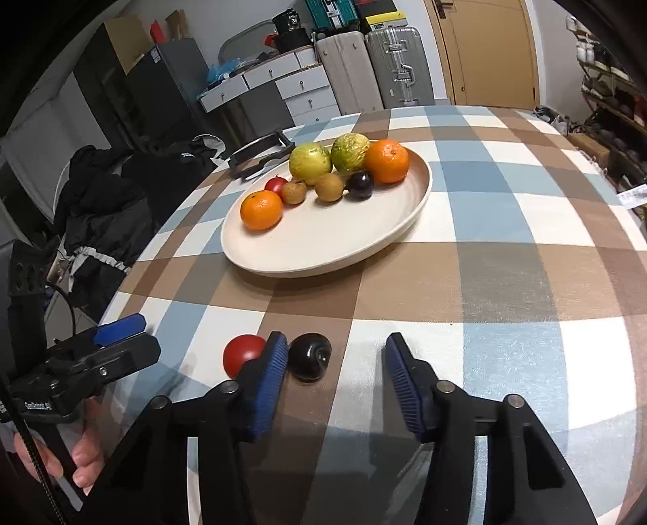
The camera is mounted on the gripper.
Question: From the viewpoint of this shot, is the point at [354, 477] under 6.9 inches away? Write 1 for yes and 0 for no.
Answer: 1

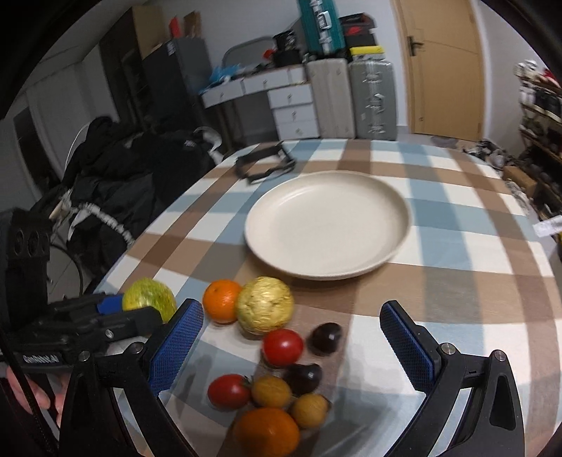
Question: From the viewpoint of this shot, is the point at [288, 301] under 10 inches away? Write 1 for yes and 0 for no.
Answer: 1

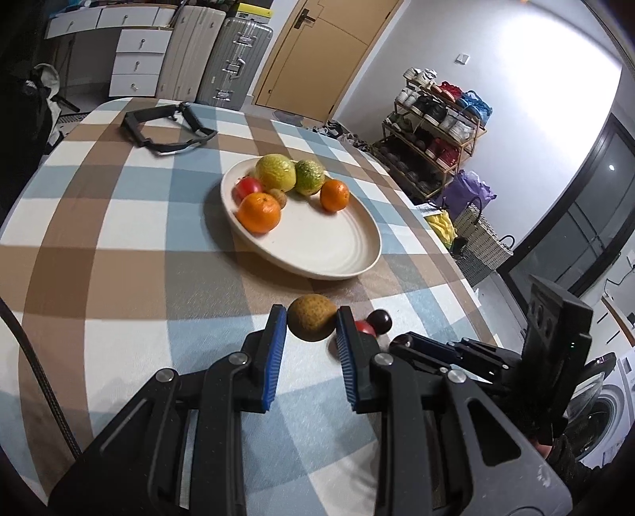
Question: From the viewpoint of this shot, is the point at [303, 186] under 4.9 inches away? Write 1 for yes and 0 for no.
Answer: 0

